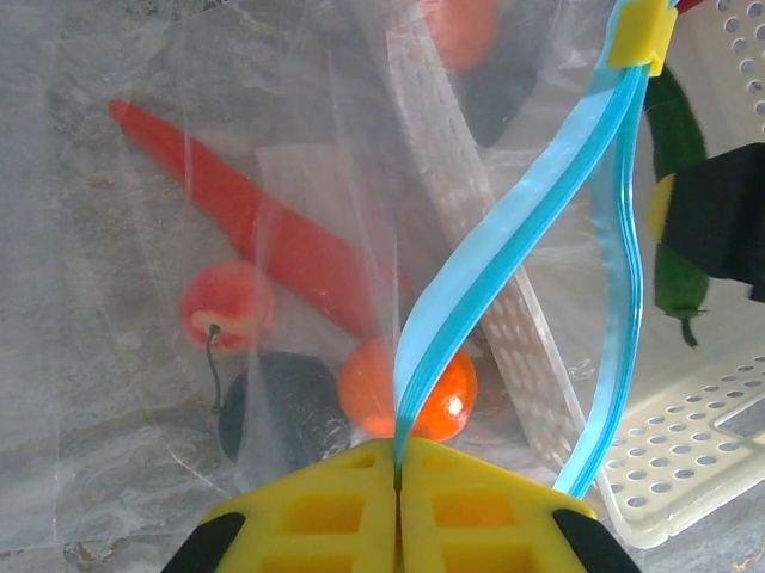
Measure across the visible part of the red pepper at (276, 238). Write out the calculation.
Real span ≈ 15.7 cm
Endpoints: (130, 137), (375, 306)
Span in the image = √((375 - 130)² + (306 - 137)²) = 298 px
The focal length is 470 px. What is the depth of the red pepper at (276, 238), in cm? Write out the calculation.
Distance from the camera = focal length × real span / span in the image = 470 × 15.7 / 298 = 24.8 cm
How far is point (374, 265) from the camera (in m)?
0.267
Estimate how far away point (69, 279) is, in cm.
23.2
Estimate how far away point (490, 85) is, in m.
0.286
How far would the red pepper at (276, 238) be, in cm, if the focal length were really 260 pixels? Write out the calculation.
Distance from the camera = focal length × real span / span in the image = 260 × 15.7 / 298 = 13.7 cm
